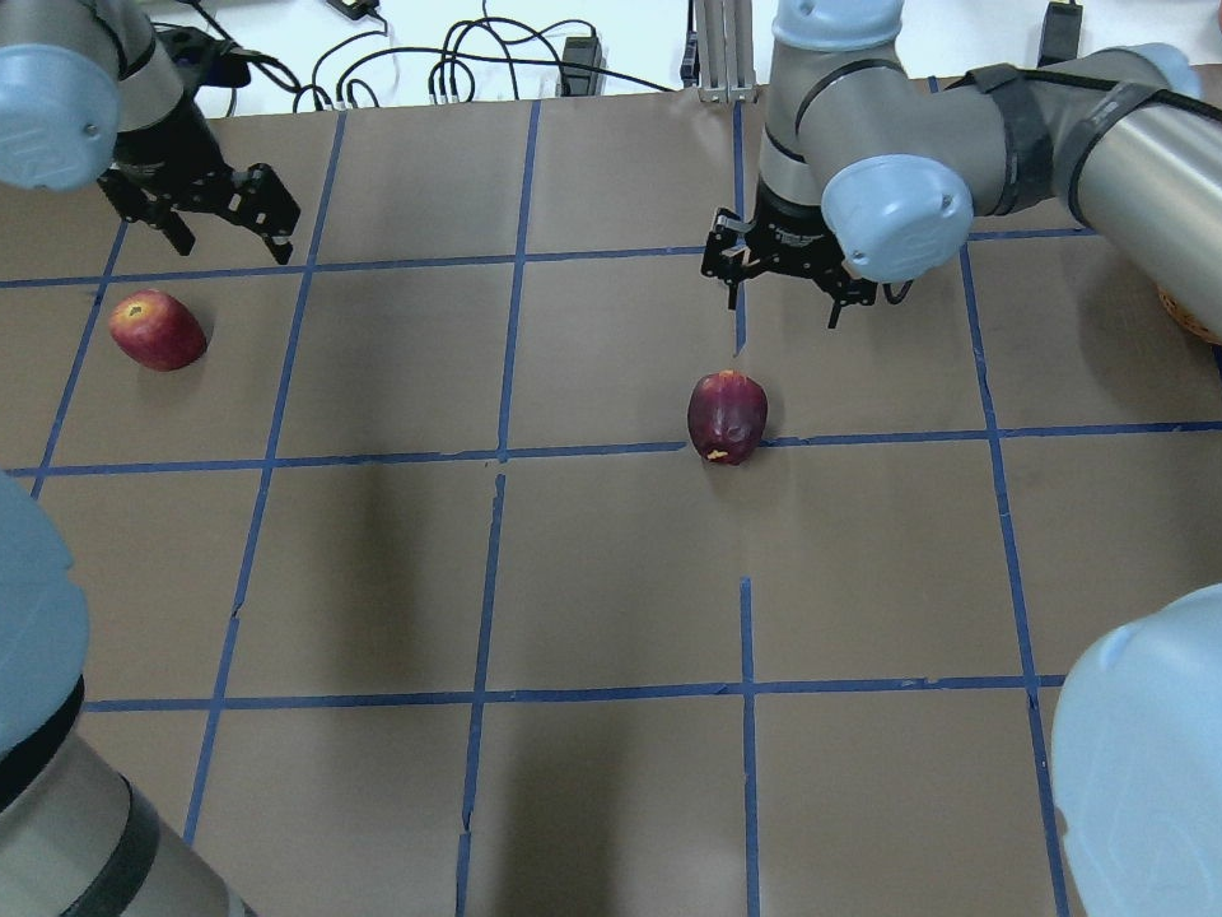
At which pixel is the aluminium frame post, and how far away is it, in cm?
(724, 28), 97.6 cm
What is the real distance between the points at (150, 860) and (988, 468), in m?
0.717
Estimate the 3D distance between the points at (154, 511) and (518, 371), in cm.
38.6
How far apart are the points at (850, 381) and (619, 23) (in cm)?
68.1
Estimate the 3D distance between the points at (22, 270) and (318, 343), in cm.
39.9
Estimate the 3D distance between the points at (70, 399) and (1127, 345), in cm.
111.2
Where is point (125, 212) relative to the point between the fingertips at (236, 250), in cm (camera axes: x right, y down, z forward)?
-6.6, -2.0, -5.2
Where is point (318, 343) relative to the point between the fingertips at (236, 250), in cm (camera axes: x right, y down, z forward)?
1.0, 6.6, 14.4
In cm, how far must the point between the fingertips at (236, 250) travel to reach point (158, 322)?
17.0
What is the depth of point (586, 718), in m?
0.781
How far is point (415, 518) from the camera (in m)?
0.868
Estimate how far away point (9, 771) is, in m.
0.292
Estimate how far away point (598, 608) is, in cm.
82.6
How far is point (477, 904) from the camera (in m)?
0.722
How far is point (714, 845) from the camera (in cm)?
73.3
